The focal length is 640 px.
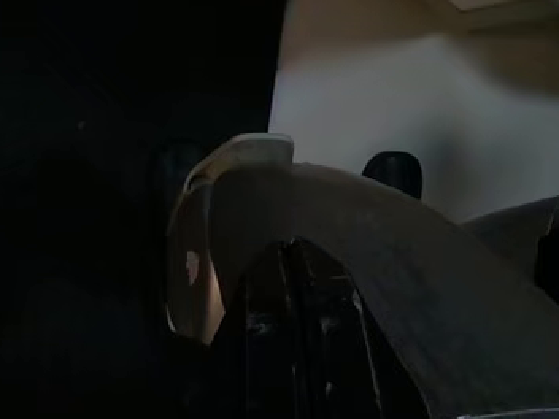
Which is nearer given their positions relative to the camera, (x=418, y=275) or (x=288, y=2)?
(x=418, y=275)

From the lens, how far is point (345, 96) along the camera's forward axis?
2.167 ft

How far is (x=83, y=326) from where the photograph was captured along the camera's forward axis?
0.588m

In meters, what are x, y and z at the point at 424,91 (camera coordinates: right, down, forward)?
(0.154, -0.126, 0.682)

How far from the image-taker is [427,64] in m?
0.679

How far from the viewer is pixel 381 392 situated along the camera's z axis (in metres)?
0.078

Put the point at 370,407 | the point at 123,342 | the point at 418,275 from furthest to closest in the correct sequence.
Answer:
the point at 123,342 → the point at 418,275 → the point at 370,407

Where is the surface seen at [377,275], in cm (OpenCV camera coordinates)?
(2.0, 1.4, 13.6)

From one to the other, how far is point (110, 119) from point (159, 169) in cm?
6.6

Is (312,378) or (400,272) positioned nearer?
(312,378)

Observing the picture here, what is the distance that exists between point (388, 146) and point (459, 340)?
566mm

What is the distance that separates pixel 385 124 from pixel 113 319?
0.339 m

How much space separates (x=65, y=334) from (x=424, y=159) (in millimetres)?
405

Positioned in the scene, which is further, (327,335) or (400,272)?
(400,272)

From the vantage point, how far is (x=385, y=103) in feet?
2.204

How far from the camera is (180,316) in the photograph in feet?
1.170

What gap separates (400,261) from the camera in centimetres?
14.3

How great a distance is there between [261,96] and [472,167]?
0.251m

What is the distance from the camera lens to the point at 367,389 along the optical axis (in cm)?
7.8

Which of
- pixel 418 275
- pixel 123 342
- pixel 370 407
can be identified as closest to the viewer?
pixel 370 407

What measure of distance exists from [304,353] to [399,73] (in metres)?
0.624

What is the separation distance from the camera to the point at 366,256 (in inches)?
5.61

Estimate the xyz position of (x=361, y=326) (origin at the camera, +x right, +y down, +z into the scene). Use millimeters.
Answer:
(11, 16, 88)
